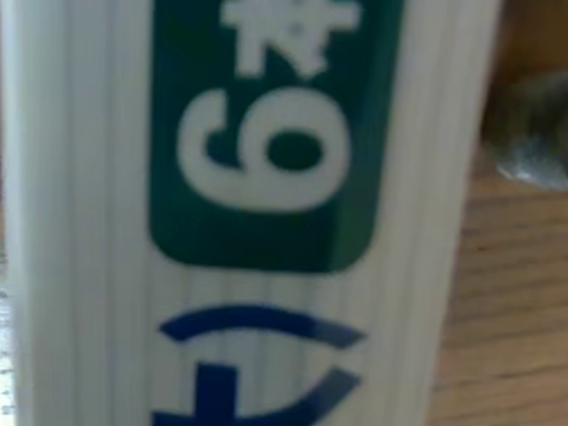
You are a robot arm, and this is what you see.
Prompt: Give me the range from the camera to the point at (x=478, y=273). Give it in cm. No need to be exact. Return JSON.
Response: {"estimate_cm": 12}

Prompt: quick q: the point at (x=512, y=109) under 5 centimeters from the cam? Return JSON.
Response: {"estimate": false}

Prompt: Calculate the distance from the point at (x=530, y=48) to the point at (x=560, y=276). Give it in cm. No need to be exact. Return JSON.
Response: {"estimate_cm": 4}

